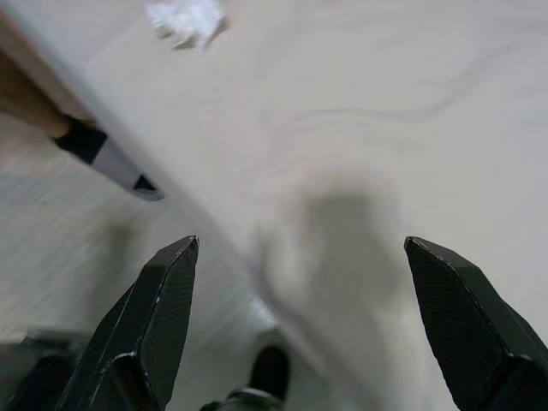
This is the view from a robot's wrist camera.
The tissue at (187, 19) lies at a distance from the spot at (61, 50) of about 125 millimetres.
From where the picture was taken, the tissue at (187, 19) is about 300 millimetres away.
The segment joining the spot at (170, 338) and the spot at (409, 205) has a length of 185 millimetres.
The depth of the spot at (335, 169) is 241 millimetres.
From the viewpoint of this photo, the spot at (61, 50) is 321 millimetres away.
In camera coordinates, the spot at (324, 169) has a depth of 242 millimetres.
